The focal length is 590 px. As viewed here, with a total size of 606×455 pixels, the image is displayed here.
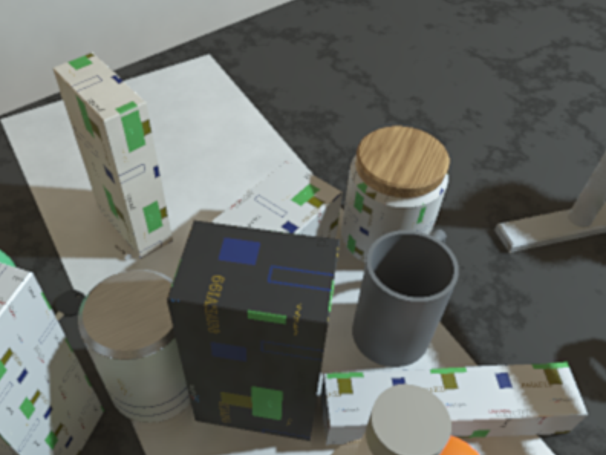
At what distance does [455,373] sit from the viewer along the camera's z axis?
0.456m

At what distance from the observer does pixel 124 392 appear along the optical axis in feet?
1.345

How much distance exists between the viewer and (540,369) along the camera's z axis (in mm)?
462

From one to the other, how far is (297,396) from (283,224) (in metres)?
0.159

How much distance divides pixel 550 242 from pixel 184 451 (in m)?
0.396

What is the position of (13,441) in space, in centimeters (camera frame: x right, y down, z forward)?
(-17.7, 13.0, 33.9)

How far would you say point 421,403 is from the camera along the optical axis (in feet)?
0.748

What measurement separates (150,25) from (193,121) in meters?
0.229

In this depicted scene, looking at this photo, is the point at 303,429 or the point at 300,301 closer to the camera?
the point at 300,301

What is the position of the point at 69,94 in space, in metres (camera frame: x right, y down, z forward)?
(-0.189, -0.108, 0.478)

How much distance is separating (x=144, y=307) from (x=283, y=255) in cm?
11.1

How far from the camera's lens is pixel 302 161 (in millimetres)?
662

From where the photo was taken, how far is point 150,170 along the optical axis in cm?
50.1

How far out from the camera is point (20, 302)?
0.315 meters

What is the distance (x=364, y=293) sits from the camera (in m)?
0.458

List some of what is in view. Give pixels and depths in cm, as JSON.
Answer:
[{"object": "box", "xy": [465, 399], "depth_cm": 44.2}, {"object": "can", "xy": [135, 345], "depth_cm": 37.4}]
